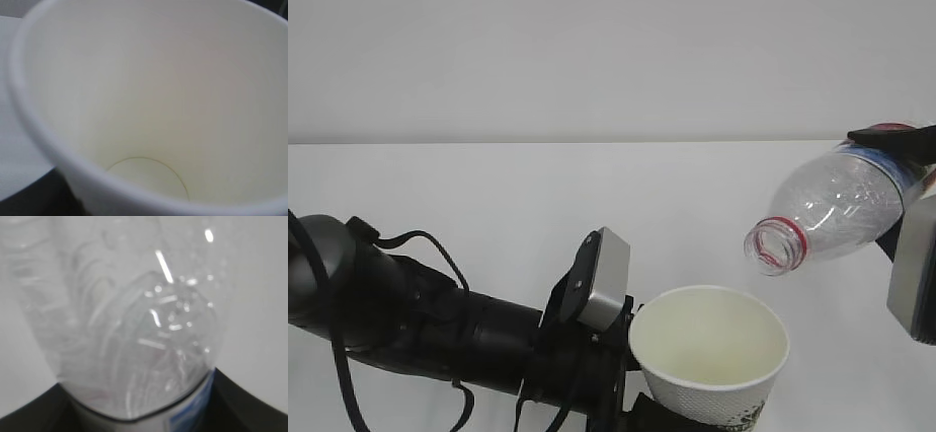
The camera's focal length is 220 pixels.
### Can you tell if the point at <1, 115> is closer to the camera than the point at <2, 35>?
Yes.

### Okay, the point at <4, 154> versus the point at <5, 117>: which one's closer to the camera?
The point at <4, 154>.

### Straight-line distance, the point at <9, 12> to the point at <15, 170>?
0.395 m.

### how much behind the point at <6, 132> is the point at <9, 12>
0.229 m.

### What is the distance between the camera and the point at <15, 170>?
0.208 m.

